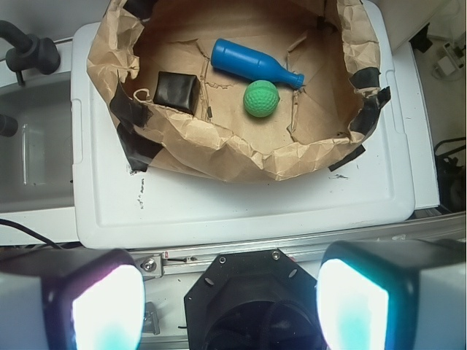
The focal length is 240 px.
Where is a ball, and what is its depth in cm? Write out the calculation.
Location: (261, 98)
Opposite edges: (261, 80), (261, 117)
Span in the image = 117 - 80 = 37 px
Actual span ≈ 4.0 cm
Distance from the camera = focal length · actual span / span in the image = 240 · 4.0 / 37 = 25.9 cm
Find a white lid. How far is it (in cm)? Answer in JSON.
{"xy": [218, 211], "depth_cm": 28.6}
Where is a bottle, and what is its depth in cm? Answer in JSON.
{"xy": [252, 63], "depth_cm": 27.2}
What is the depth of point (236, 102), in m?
0.29
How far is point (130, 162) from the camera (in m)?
0.29
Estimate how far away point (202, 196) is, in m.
0.29
